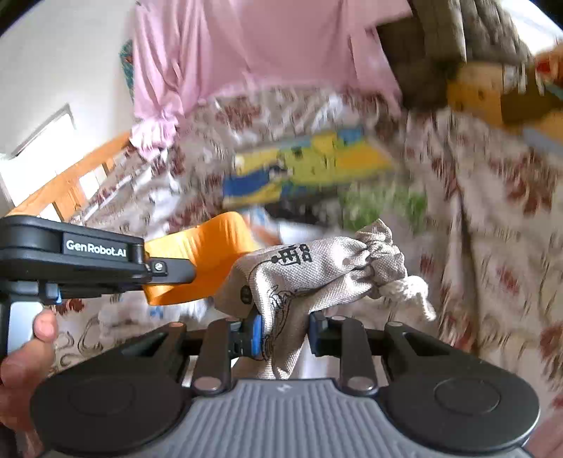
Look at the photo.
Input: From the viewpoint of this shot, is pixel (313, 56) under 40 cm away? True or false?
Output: False
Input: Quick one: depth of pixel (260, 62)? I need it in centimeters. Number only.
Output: 89.3
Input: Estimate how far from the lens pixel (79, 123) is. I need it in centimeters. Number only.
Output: 111.0
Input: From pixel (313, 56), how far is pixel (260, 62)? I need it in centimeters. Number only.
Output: 22.5
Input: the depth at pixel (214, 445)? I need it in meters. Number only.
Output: 0.037
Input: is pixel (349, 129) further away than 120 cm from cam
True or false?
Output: False
